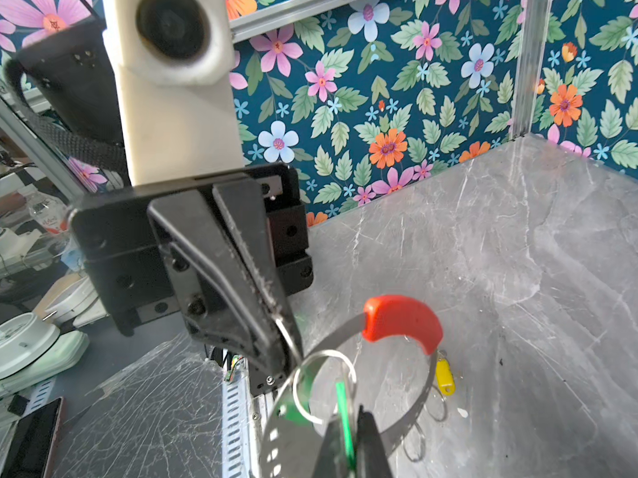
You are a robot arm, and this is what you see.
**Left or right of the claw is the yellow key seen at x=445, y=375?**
right

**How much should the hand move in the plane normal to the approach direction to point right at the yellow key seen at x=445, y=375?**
right by 13.4 centimeters, down by 23.7 centimeters

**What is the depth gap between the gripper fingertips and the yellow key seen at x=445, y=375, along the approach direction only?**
about 23.8 centimeters

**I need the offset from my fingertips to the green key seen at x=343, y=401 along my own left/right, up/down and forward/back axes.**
left by 0.1 centimeters, up by 1.0 centimeters, forward by 0.1 centimeters

